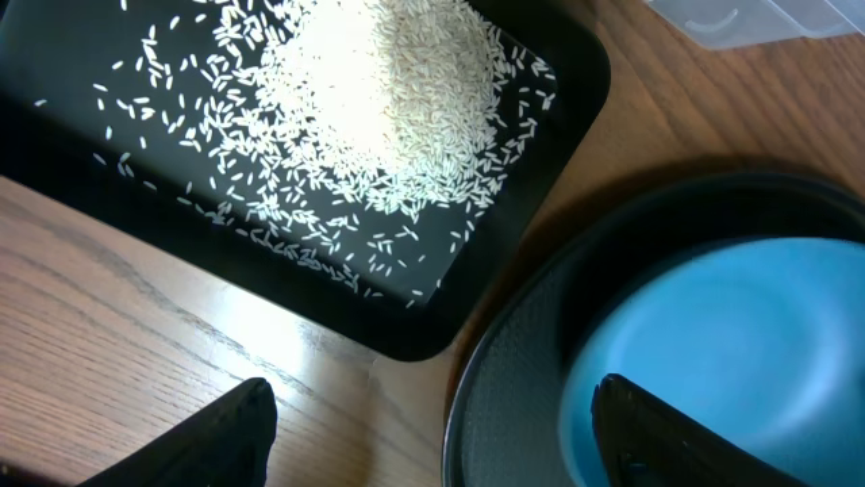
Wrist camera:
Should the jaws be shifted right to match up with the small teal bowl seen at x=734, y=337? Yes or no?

Yes.

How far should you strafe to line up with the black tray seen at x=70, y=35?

Left 6.8 inches.

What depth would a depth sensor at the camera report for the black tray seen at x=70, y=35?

~8.1 inches.

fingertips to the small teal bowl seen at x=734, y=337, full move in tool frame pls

Right 8.1 inches, then down 4.6 inches, then forward 6.7 inches.

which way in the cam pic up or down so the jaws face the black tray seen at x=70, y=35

Up.

